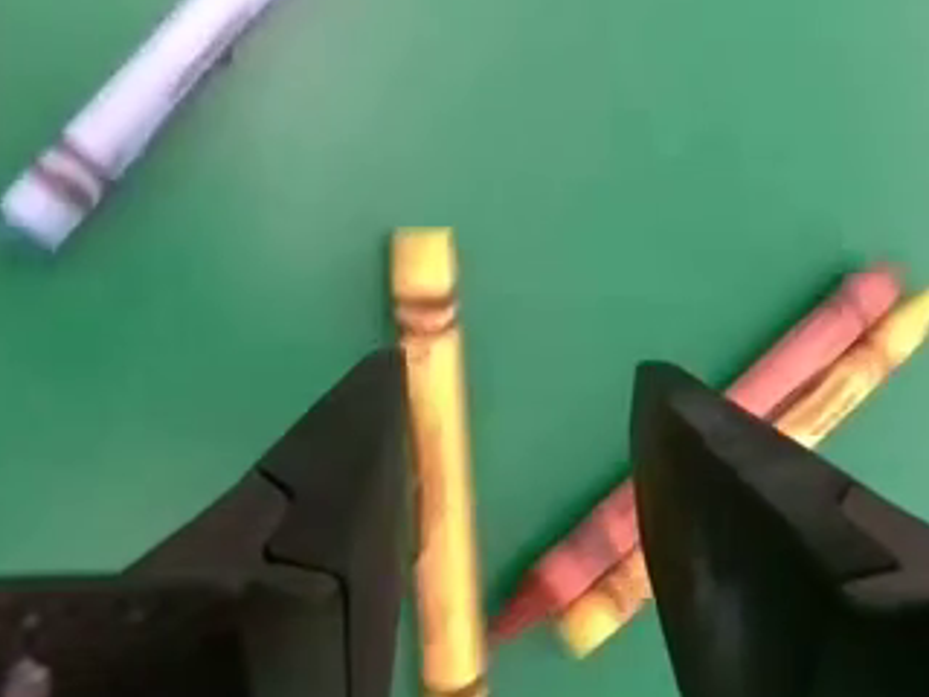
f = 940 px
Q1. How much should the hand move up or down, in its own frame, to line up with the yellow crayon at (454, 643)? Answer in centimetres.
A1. 4 centimetres down

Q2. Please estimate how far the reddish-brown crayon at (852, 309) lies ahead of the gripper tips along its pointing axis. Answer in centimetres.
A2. About 4 centimetres

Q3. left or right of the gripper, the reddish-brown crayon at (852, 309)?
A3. Right

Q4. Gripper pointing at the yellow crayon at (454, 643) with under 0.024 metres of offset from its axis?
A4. No

